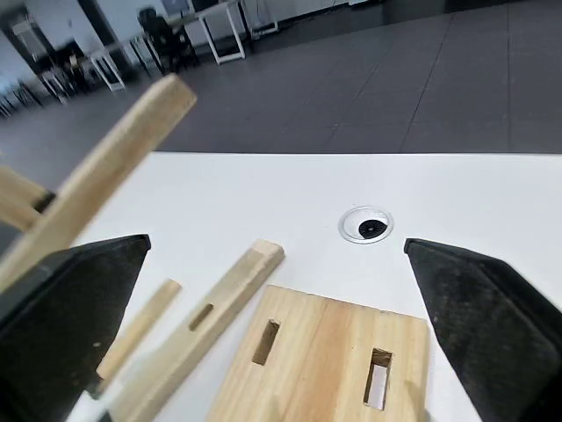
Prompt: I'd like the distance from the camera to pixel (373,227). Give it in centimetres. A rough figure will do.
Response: Maybe 29 cm.

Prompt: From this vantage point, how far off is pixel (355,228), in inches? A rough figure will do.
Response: Depth: 12 in.

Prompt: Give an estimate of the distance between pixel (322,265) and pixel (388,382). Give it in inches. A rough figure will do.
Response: About 5 in, straight-line.

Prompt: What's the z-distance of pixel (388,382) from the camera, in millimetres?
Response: Approximately 172 mm.

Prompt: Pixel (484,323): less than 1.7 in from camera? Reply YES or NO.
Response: NO

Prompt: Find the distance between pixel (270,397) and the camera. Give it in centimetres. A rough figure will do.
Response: Looks like 18 cm.

